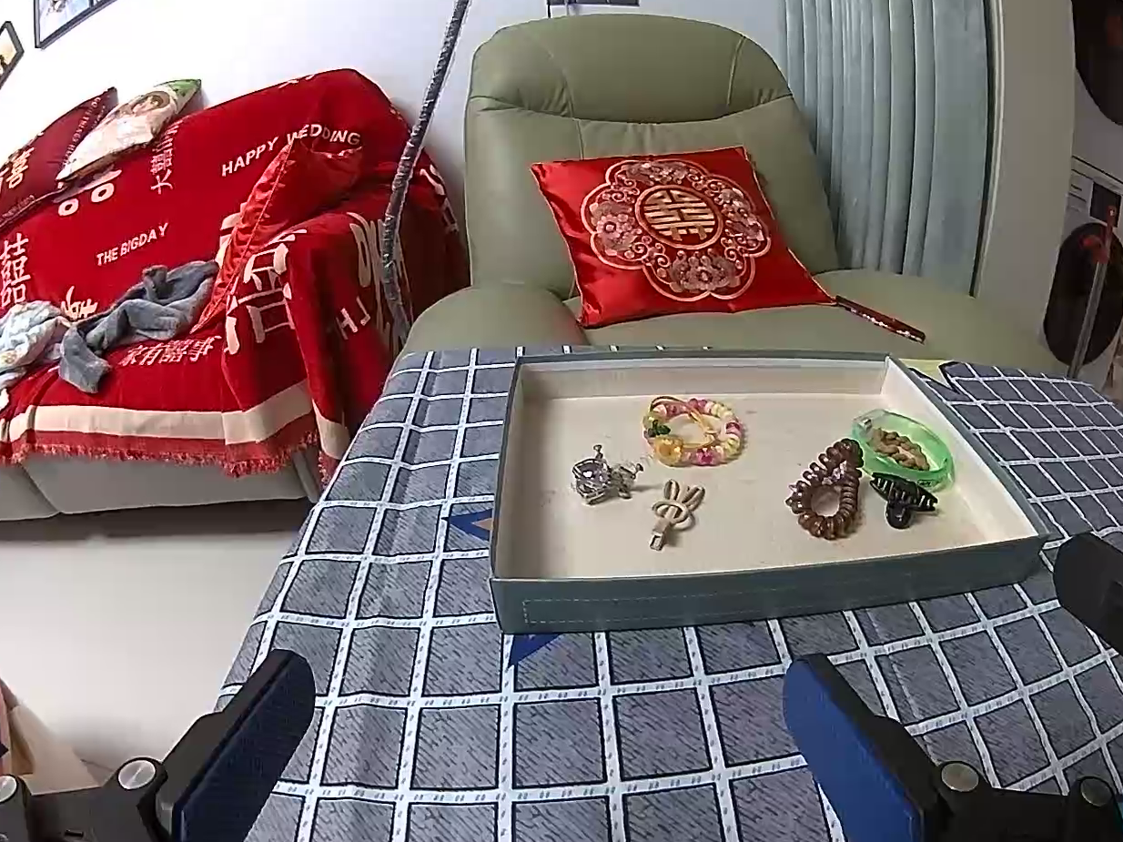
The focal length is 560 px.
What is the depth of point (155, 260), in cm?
118.7
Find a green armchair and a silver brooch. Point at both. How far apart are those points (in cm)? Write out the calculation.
Green armchair: at (632, 90), depth ~ 91.4 cm
Silver brooch: at (604, 479), depth ~ 30.3 cm
Difference in the image plane ~ 81.8 cm
Depth difference = 91.4 - 30.3 = 61.1 cm
Distance = sqrt(difference in the image plane**2 + depth difference**2) = sqrt(81.8**2 + 61.1**2) = 102.1 cm
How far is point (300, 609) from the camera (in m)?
0.255
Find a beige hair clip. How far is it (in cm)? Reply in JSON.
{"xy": [672, 511], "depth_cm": 28.9}
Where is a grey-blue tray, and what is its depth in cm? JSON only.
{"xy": [759, 595], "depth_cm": 22.3}
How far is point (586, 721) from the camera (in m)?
0.205
